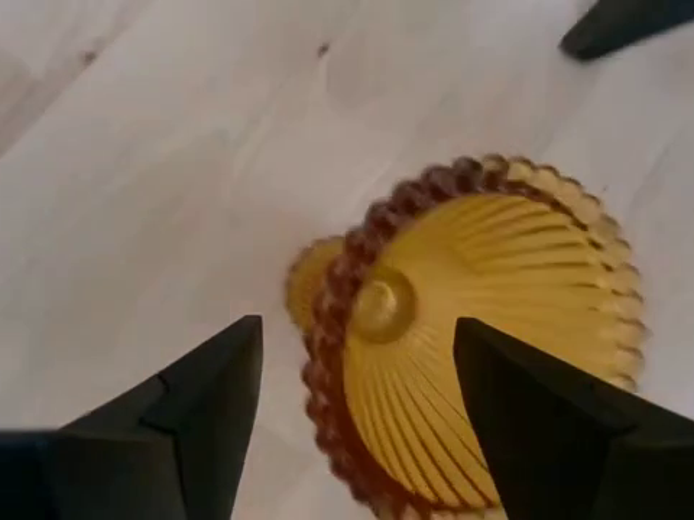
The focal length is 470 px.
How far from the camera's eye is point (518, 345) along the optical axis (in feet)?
0.297

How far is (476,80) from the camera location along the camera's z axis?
18.2 cm

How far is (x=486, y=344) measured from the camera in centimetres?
9.1

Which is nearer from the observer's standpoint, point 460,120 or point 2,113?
point 2,113

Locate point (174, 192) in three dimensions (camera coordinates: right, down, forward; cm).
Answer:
(-5.5, -2.2, 14.7)

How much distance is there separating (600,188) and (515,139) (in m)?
0.047

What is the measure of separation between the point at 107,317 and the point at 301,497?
0.299 ft

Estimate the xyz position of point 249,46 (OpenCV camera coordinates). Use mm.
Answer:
(-33, -71, 153)

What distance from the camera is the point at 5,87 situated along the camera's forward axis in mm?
130

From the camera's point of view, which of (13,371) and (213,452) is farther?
(13,371)

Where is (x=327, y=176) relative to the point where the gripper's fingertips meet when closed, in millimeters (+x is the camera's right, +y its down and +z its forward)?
(-11, -47, 54)

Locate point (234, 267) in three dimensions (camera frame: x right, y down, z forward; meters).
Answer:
(-0.037, 0.003, 0.154)

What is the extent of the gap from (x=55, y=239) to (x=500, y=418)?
13.0cm

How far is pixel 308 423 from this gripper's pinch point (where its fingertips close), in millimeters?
70

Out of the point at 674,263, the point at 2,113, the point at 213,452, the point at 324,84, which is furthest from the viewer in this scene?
the point at 674,263

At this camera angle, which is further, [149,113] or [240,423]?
[149,113]

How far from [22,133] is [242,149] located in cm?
6.5

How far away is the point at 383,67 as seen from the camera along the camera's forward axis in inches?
6.66

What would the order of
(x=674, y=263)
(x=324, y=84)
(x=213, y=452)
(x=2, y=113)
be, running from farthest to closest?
1. (x=674, y=263)
2. (x=324, y=84)
3. (x=2, y=113)
4. (x=213, y=452)

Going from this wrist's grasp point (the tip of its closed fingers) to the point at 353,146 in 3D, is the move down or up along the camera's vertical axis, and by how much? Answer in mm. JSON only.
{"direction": "up", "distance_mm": 58}

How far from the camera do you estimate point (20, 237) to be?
132 mm

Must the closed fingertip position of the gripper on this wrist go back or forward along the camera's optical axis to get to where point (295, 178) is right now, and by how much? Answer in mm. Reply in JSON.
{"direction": "forward", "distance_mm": 50}

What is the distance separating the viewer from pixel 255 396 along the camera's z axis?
0.309ft

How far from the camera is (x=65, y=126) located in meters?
0.135

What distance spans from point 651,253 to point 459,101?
11.5 cm

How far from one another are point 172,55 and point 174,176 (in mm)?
39

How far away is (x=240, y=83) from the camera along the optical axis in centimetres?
15.2
